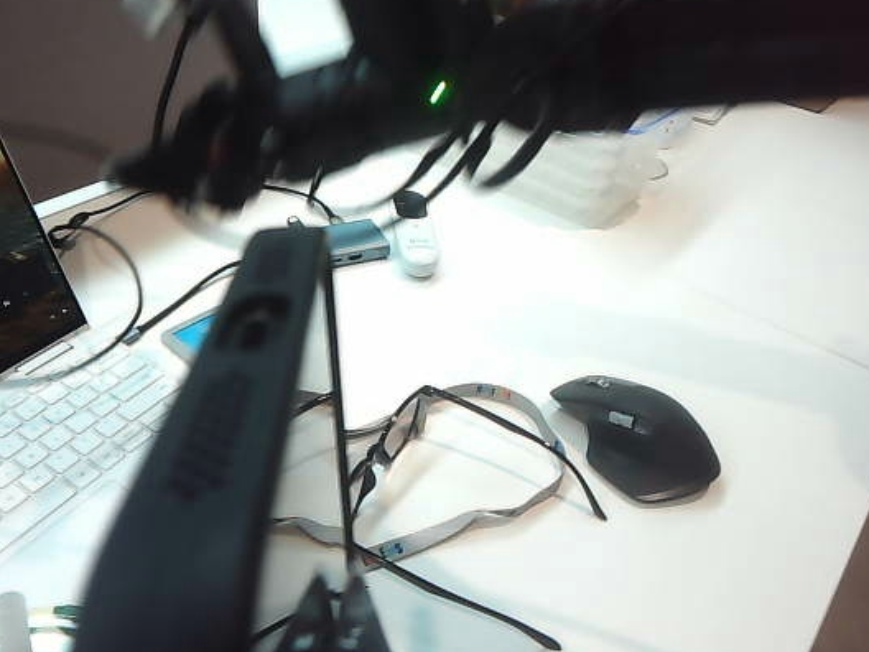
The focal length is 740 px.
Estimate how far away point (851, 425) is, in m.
0.580
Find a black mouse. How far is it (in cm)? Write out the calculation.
Position in the image: (637, 437)
Edges: (608, 377), (676, 501)
Span in the image = √((676 - 608)² + (501 - 377)²) = 141 px
Physical span ≈ 9.7 cm
Distance from the camera = focal length × physical span / span in the image = 740 × 9.7 / 141 = 50.9 cm
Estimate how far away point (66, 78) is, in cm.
66.2
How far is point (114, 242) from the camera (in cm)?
70.3
